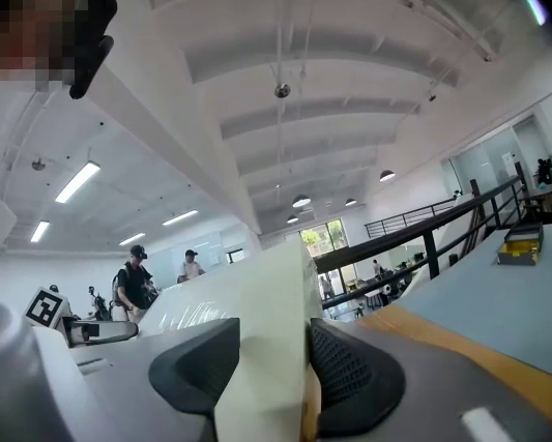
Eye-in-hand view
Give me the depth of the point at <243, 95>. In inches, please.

Roughly 88.3 inches

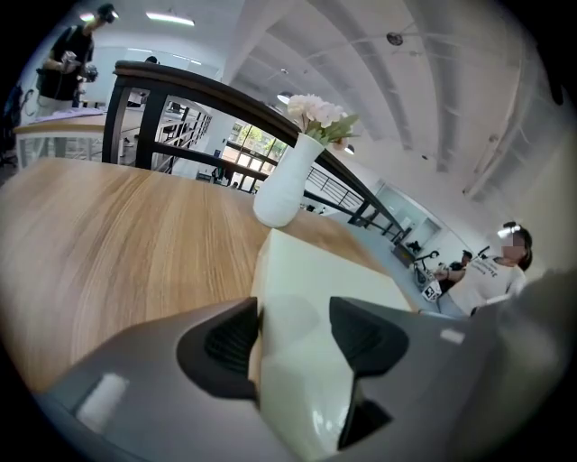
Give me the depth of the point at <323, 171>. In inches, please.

Roughly 237.5 inches

